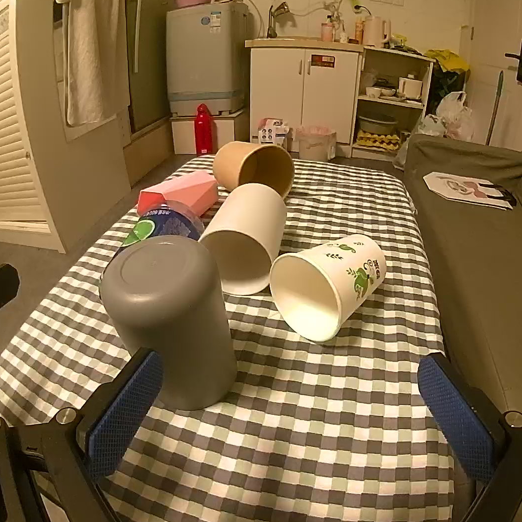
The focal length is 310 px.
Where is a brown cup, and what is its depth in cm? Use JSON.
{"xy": [255, 168], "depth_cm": 41.6}
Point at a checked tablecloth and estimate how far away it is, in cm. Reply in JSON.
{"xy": [292, 451], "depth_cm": 16.8}
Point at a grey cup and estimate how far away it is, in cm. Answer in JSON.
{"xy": [173, 322], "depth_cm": 13.7}
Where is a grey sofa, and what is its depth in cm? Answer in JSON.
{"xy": [474, 261], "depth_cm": 66.7}
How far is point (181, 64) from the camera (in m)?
1.612
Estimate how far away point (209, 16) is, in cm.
139.5
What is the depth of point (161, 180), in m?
1.676
